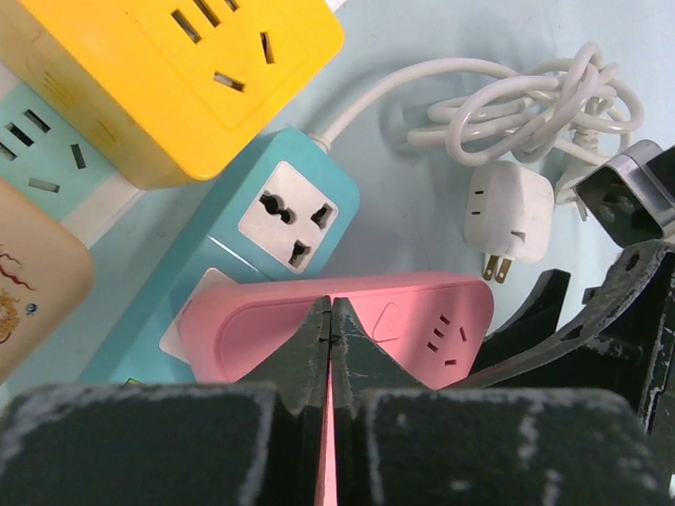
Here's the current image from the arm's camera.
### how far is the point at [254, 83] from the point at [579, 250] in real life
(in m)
0.320 m.

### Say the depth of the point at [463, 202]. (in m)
0.277 m.

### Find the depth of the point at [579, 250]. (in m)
0.349 m.

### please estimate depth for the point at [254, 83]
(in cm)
10.7 cm.

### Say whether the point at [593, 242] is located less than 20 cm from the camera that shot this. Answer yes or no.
No.

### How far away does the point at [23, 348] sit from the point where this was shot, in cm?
8.7 cm.

